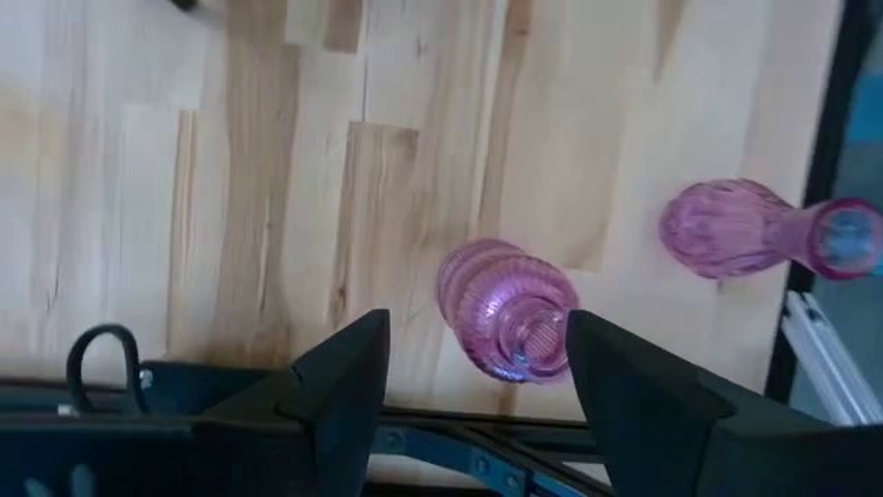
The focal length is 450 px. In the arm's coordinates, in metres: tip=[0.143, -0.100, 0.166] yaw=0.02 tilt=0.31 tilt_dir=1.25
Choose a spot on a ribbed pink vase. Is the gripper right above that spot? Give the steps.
Ribbed pink vase: pixel (507, 296)
Going straight down, the gripper lands at: (432, 265)
Offset right in the image: about 0.025 m
Offset up in the image: about -0.005 m
Image right, in the arm's axes = (cos(yaw), sin(yaw)) = (cos(0.02), sin(0.02)) = (1.000, 0.020)
Image up, in the arm's axes = (-sin(yaw), cos(yaw)) = (-0.020, 1.000)
Move = offset right * image right + offset up * image up = 0.025 * (1.000, 0.020) + (-0.005) * (-0.020, 1.000) = (0.025, -0.005) m
Goal = tip + move = (0.143, -0.100) + (0.025, -0.005) = (0.168, -0.105) m
Distance to move = sqrt(0.025^2 + (-0.005)^2) = 0.025 m
Lined up (within 0.02 m)? 0.025 >= 0.02, so no
